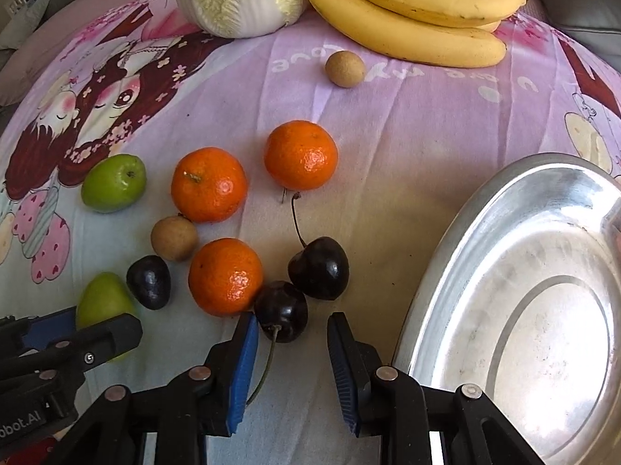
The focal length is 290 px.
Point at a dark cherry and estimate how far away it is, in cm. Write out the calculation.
Location: (280, 306)
Edges: (267, 284), (297, 336)
Apparent size = √((297 − 267)² + (336 − 284)²) = 60 px
Physical size ≈ 2.6 cm
Depth = focal length × physical size ÷ apparent size = 290 × 2.6 ÷ 60 = 12.6 cm
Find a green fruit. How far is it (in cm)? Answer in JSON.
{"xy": [113, 185], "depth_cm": 14.8}
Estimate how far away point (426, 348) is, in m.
0.099
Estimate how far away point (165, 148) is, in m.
0.174
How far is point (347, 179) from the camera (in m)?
0.145
